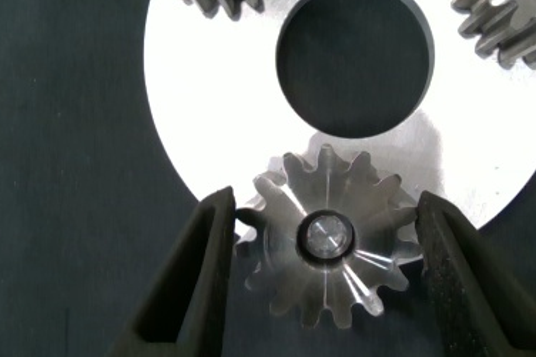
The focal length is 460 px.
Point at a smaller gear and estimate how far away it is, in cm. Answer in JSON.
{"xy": [325, 216], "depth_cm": 11.8}
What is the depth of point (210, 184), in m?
0.151
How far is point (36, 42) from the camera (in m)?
0.158
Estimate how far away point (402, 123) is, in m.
0.146
